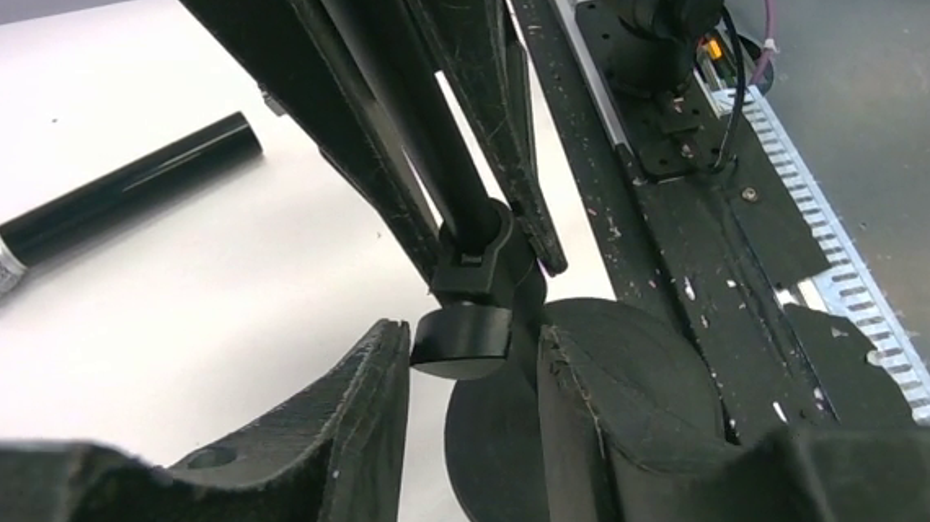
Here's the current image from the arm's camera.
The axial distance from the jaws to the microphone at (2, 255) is 19.9 cm.
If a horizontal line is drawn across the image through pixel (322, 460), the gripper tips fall above it.
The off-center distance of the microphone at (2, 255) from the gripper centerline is 32.5 cm to the left.
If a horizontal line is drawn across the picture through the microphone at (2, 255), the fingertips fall below it.
